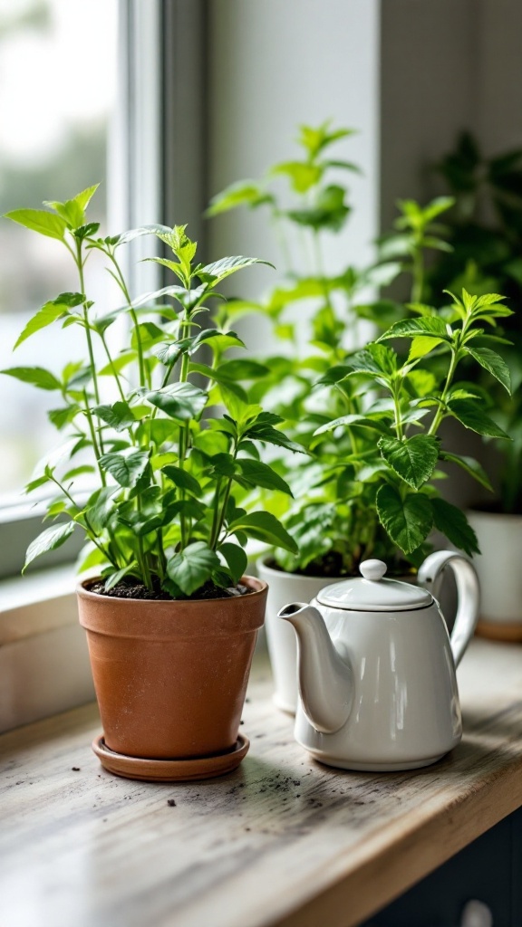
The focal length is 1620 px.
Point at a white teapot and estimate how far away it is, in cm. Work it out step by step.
Pixel: (382, 667)
Opposite edges: (345, 768), (431, 554)
Apparent size = sqrt((431 - 345)^2 + (768 - 554)^2) = 231 px
Physical size: about 18.3 cm
Depth = focal length * physical size / apparent size = 1620 * 18.3 / 231 = 128.3 cm
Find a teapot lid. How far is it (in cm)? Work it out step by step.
Pixel: (374, 592)
Opposite edges: (321, 590), (432, 596)
Apparent size = sqrt((432 - 321)^2 + (596 - 590)^2) = 111 px
Physical size: about 9.0 cm
Depth = focal length * physical size / apparent size = 1620 * 9.0 / 111 = 131.4 cm
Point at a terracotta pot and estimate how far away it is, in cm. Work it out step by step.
Pixel: (172, 669)
Opposite edges: (101, 716), (265, 606)
Apparent size = sqrt((265 - 101)^2 + (716 - 606)^2) = 197 px
Physical size: about 15.4 cm
Depth = focal length * physical size / apparent size = 1620 * 15.4 / 197 = 126.6 cm
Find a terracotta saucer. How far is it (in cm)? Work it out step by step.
Pixel: (170, 766)
Opposite edges: (101, 764), (238, 764)
Apparent size = 238 - 101 = 137 px
Physical size: about 10.9 cm
Depth = focal length * physical size / apparent size = 1620 * 10.9 / 137 = 128.9 cm
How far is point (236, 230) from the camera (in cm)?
178.3
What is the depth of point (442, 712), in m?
1.31
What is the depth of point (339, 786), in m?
1.28
